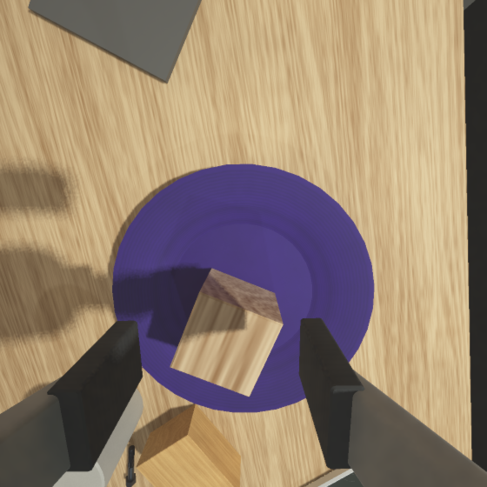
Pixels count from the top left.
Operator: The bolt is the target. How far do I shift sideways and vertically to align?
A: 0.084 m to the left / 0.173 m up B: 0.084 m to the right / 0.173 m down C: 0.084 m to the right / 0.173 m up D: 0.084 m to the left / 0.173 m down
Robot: D
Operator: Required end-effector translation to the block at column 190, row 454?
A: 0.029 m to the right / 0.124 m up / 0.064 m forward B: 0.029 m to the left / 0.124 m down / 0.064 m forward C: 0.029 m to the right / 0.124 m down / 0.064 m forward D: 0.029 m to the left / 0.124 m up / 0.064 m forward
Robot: B
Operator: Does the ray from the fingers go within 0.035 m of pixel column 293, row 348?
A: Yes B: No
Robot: B
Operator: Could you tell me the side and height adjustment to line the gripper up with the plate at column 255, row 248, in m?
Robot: 0.017 m to the right / 0.019 m up
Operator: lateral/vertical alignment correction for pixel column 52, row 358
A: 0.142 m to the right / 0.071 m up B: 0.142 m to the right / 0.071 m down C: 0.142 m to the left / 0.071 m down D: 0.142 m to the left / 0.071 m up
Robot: C
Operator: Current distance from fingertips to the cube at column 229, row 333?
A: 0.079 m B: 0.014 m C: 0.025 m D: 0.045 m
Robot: D
